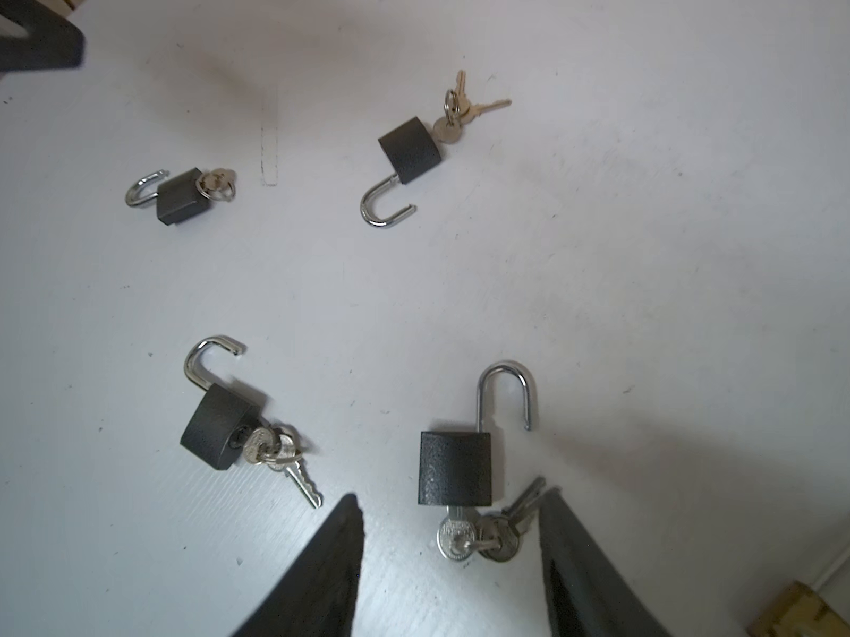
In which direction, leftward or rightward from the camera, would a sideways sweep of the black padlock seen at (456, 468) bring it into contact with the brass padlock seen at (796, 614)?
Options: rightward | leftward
rightward
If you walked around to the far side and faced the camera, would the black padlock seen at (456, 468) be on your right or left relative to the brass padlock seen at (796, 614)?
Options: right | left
right
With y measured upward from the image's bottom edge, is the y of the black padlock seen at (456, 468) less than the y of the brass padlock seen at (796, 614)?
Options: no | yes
no
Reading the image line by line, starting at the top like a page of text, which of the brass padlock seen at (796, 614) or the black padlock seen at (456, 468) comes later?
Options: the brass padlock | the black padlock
the brass padlock
